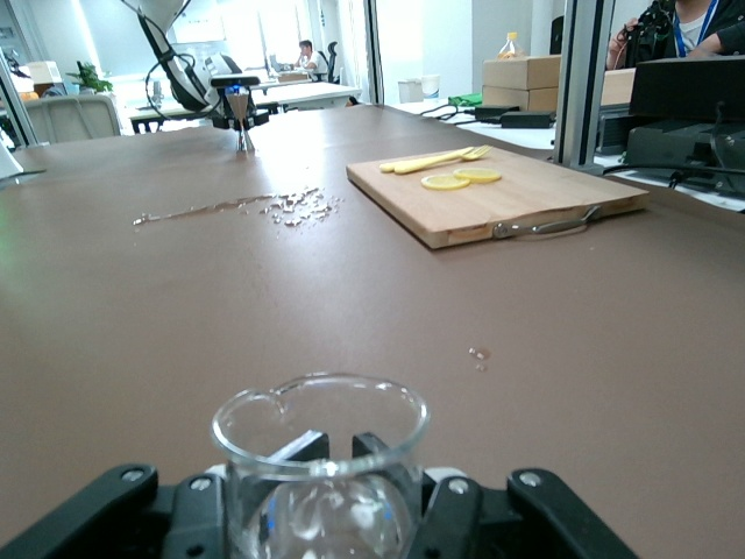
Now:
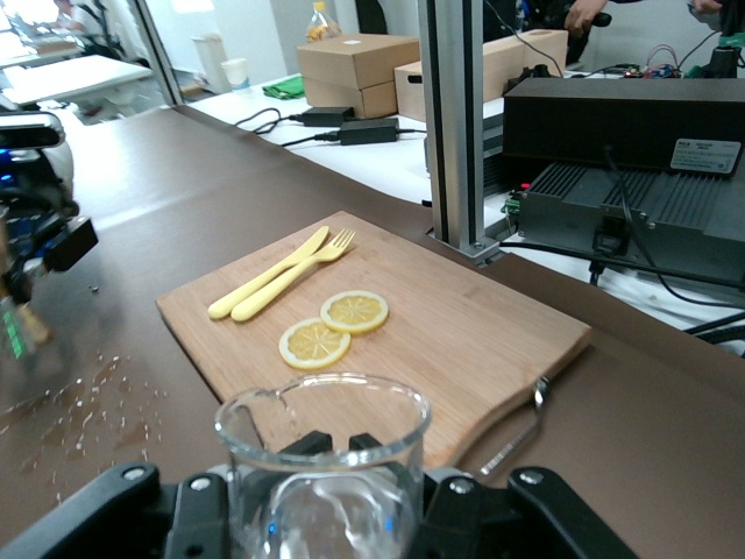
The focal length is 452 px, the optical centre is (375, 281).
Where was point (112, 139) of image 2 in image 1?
[322, 117]
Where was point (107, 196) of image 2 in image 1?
[314, 139]
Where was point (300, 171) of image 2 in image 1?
[463, 135]
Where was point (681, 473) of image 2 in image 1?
[678, 252]
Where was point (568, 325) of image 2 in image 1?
[631, 190]
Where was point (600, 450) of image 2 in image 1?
[623, 240]
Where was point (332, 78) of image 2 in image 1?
[506, 83]
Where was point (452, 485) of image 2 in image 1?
on the gripper
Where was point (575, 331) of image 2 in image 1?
[635, 192]
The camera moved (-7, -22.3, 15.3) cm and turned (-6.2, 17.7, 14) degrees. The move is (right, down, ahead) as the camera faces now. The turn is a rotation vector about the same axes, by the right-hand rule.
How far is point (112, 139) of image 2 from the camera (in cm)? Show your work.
In image 1: (322, 117)
Lens distortion: small
Corrected for the turn = (322, 117) rotated by (6.2, -17.7, -14) degrees = (112, 77)
Disparity in y = 77 − 139 = -62 px
Pixels from centre = 77 − 281 = -204 px
Depth = (focal length × move down − pixels from centre × move ahead) / disparity = (452 × (-22.3) − (-204) × 15.3) / (-62) = (-10079.6 − (-3121.2)) / (-62) = -6958.4 / (-62) = 112.2 cm
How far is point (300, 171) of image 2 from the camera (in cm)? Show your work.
In image 1: (463, 135)
Lens distortion: small
Corrected for the turn = (463, 135) rotated by (6.2, -17.7, -14) degrees = (278, 78)
Disparity in y = 78 − 171 = -93 px
Pixels from centre = 78 − 281 = -203 px
Depth = (focal length × move down − pixels from centre × move ahead) / disparity = (452 × (-22.3) − (-203) × 15.3) / (-93) = (-10079.6 − (-3105.9)) / (-93) = -6973.7 / (-93) = 75.0 cm
